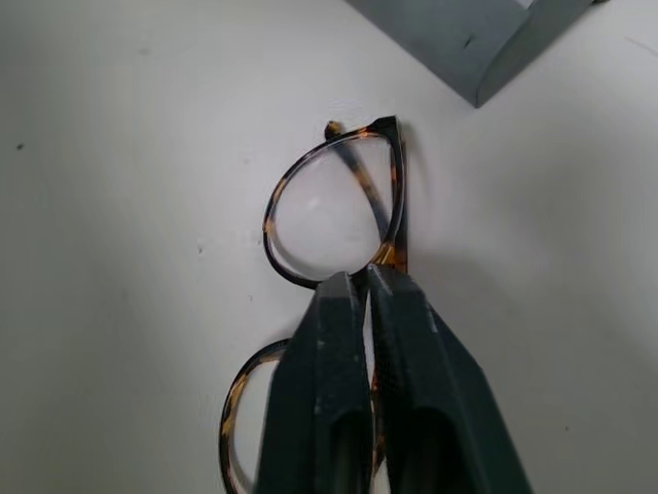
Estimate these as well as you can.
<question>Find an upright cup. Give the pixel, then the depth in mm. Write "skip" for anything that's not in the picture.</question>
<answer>skip</answer>
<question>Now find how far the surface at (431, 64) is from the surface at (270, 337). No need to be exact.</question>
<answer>104 millimetres.</answer>
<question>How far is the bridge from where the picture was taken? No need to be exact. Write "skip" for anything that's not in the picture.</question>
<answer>118 millimetres.</answer>
